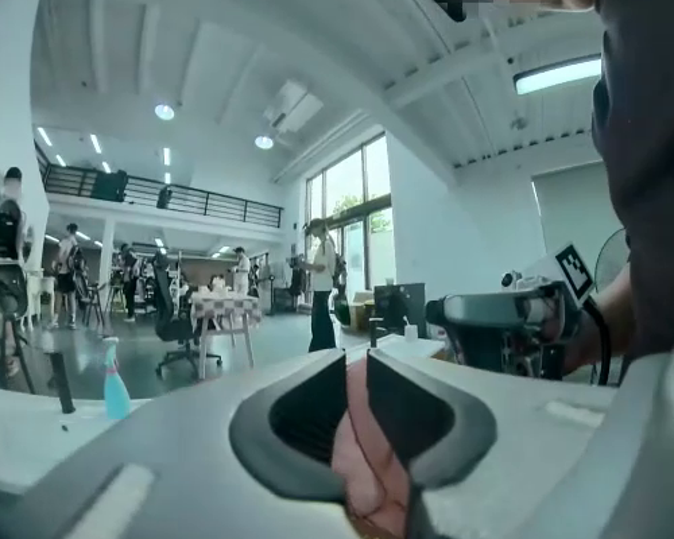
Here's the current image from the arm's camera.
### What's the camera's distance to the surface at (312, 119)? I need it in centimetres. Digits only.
451.1

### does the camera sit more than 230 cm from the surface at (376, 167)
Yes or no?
Yes

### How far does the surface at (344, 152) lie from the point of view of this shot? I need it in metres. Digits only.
5.144

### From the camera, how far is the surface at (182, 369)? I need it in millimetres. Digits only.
1739

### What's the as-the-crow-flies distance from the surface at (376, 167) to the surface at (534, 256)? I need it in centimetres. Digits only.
376.2

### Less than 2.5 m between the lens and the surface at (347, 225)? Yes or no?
No

